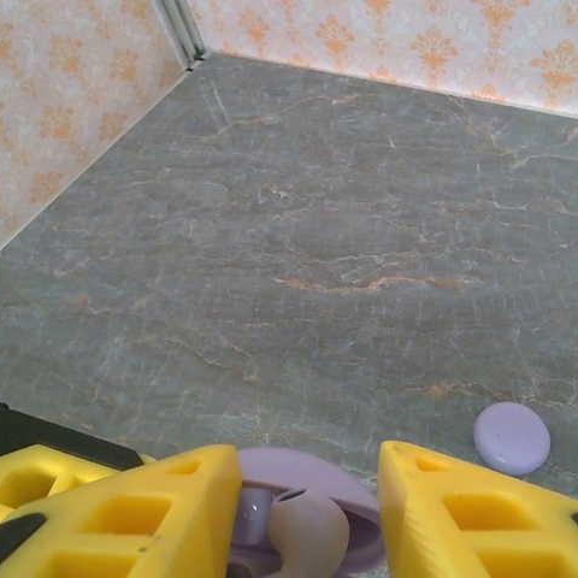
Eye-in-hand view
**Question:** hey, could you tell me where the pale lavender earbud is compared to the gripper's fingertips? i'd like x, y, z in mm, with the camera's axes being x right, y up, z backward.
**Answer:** (0, -12, 4)

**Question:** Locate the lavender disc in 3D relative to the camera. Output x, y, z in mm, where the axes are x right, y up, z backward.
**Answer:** (142, -104, -320)

